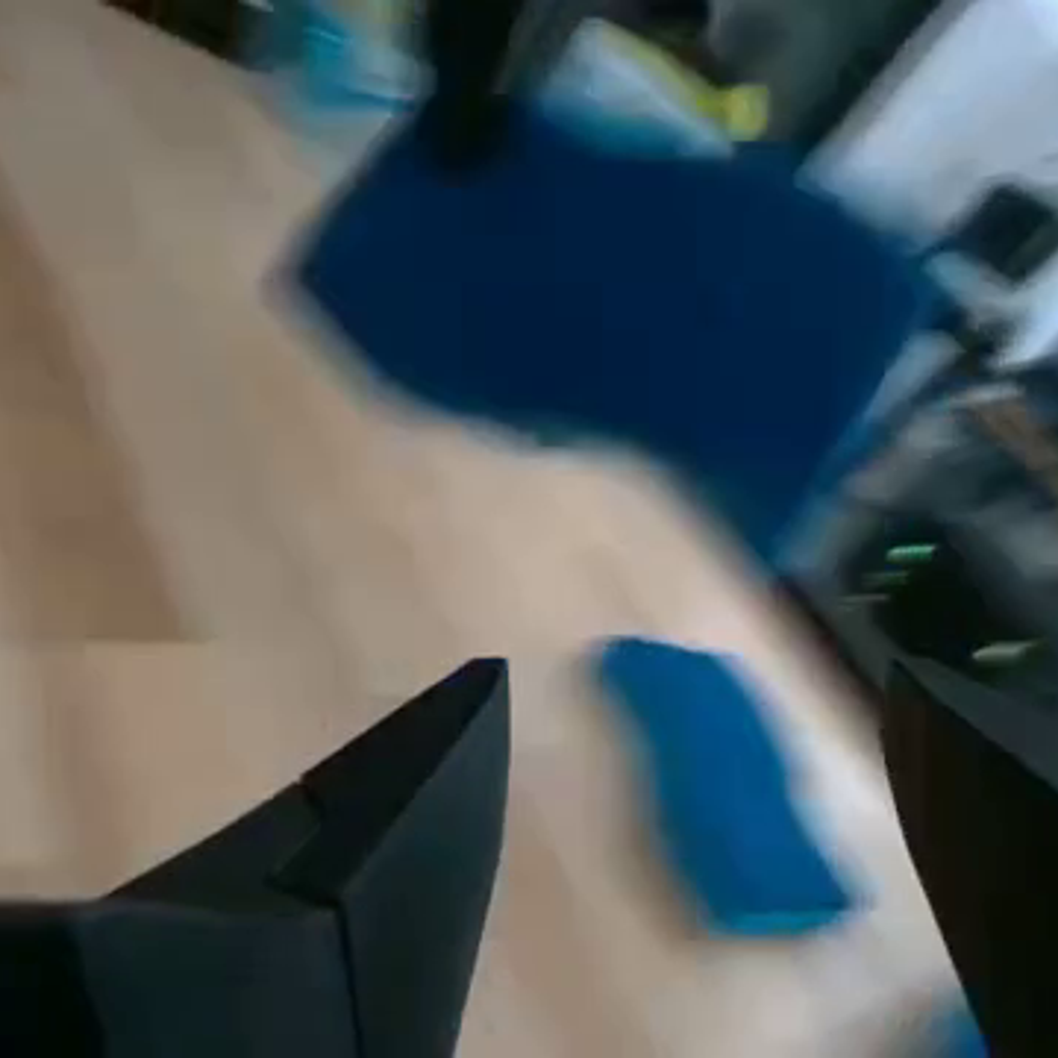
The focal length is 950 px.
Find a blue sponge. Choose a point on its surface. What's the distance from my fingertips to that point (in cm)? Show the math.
Where the fingertips would meet: pixel (713, 692), depth ≈ 10.9 cm
Blue sponge: pixel (756, 871), depth ≈ 27.8 cm
Forward = object depth − fingertip depth = 27.8 − 10.9 = 16.9 cm
Right of the fingertips ≈ 2.9 cm
Down from the fingertips ≈ 8.2 cm
Distance = √(forward² + right² + down²) = √(16.9² + 2.9² + 8.2²) = 19.0 cm
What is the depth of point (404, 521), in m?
0.326
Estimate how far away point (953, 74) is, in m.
4.188
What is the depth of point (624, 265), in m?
0.167
